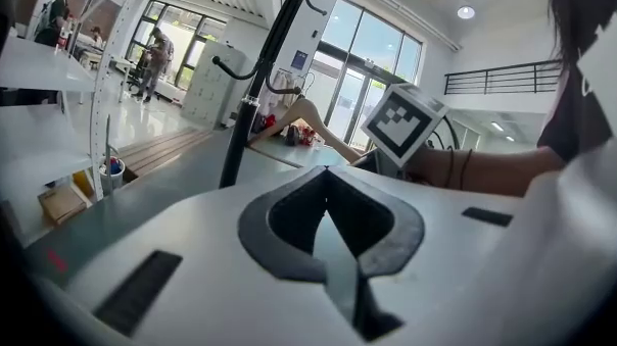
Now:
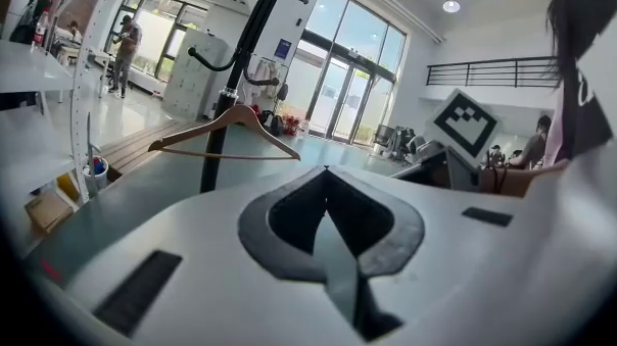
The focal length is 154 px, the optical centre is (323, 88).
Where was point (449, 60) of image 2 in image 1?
[467, 68]
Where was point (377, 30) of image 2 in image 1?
[392, 39]
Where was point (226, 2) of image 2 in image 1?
[244, 15]
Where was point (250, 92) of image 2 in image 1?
[267, 102]
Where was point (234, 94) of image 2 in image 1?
[256, 102]
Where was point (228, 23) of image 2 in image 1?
[246, 35]
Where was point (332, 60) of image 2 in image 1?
[348, 71]
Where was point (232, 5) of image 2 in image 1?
[250, 18]
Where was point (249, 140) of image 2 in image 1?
[266, 149]
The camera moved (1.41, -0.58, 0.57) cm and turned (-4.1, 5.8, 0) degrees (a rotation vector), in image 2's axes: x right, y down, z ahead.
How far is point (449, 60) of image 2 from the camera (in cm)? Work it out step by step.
Same point in image 1: (467, 68)
Lens distortion: too large to triangulate
Estimated depth ≈ 460.7 cm
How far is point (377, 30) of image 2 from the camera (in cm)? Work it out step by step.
Same point in image 1: (392, 39)
Lens distortion: small
Corrected for the turn = (392, 39) rotated by (4.1, -5.8, 0) degrees = (375, 29)
Disparity in x = 375 - 377 = -2 px, too small to triangulate
Estimated depth ≈ 481.7 cm
